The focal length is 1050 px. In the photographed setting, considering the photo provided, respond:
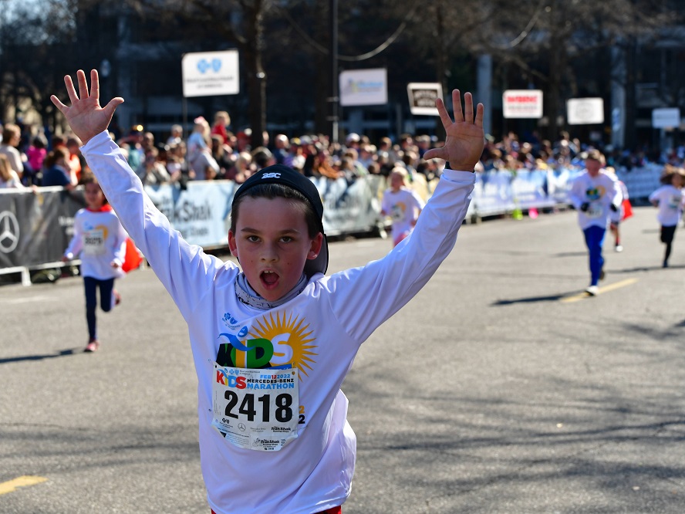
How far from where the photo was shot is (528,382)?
8.26 meters

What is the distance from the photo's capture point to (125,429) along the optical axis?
6.76 m

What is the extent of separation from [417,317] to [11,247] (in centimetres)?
613

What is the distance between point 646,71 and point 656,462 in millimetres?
64190

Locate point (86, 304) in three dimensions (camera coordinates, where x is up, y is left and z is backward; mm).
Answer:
(-434, 2337, -9639)

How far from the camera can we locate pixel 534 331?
34.8ft

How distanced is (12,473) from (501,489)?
2.67 meters

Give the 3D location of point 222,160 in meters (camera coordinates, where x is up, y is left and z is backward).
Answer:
(1.76, 2.19, -19.26)

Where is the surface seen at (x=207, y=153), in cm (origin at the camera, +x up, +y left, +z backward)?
(180, 235, -1844)

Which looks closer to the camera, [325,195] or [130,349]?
[130,349]

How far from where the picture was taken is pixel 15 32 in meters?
42.8

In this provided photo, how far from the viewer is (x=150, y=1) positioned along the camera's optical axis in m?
29.5

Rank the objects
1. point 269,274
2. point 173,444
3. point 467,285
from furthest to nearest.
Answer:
point 467,285 > point 173,444 > point 269,274

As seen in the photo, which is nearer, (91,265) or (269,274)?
(269,274)

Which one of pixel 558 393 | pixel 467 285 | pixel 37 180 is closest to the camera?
pixel 558 393

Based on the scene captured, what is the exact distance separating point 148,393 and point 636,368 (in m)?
4.01

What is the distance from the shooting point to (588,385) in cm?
814

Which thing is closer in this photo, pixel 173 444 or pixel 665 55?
pixel 173 444

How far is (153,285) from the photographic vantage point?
14.2m

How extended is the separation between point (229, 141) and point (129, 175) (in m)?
19.1

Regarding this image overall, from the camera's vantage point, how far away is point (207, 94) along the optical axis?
19.4 m

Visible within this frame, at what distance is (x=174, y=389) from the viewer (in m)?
7.95

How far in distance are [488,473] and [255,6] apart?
69.7ft
